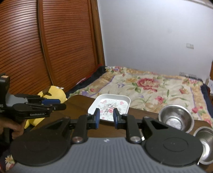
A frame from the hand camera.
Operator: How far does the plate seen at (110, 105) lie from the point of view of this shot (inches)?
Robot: 15.8 inches
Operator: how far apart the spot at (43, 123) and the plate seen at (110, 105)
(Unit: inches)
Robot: 12.2 inches
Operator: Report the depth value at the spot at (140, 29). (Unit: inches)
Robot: 63.5 inches
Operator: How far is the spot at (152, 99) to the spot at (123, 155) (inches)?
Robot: 34.1 inches
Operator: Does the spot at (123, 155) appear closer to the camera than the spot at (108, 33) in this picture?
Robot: yes
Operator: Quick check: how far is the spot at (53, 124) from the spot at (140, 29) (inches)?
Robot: 81.4 inches
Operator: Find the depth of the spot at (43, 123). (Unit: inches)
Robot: 13.5 inches
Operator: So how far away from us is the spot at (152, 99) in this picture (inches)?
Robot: 31.8 inches
